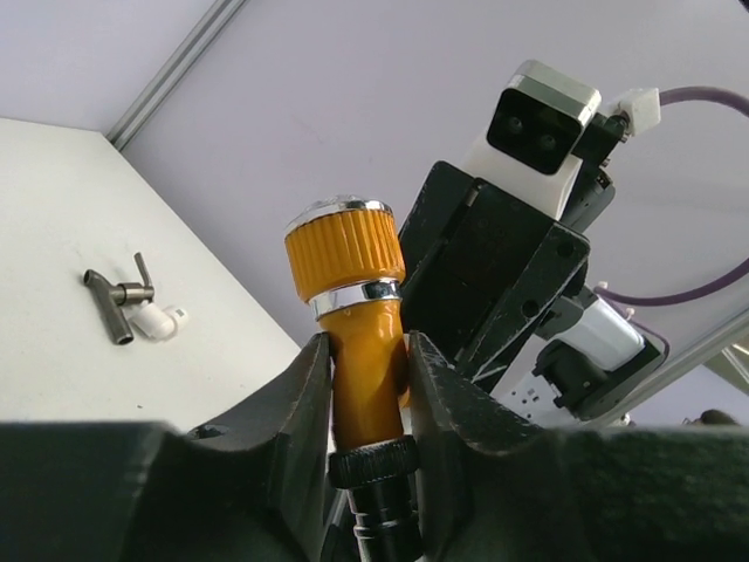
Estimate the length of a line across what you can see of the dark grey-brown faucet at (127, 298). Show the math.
Actual size ≈ 7.0 cm
Endpoints: (100, 309), (153, 289)
Size in pixels = sqrt((153 - 100)^2 + (309 - 289)^2) = 57 px
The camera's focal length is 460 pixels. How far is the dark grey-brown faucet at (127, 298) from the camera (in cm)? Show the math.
Distance from the camera = focal length * actual size / size in pixels = 460 * 7.0 / 57 = 56.5 cm
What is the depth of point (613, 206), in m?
0.783
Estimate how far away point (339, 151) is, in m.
0.837
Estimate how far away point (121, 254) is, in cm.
65.0
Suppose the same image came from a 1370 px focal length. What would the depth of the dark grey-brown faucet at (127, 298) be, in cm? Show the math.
Distance from the camera = focal length * actual size / size in pixels = 1370 * 7.0 / 57 = 168.2 cm
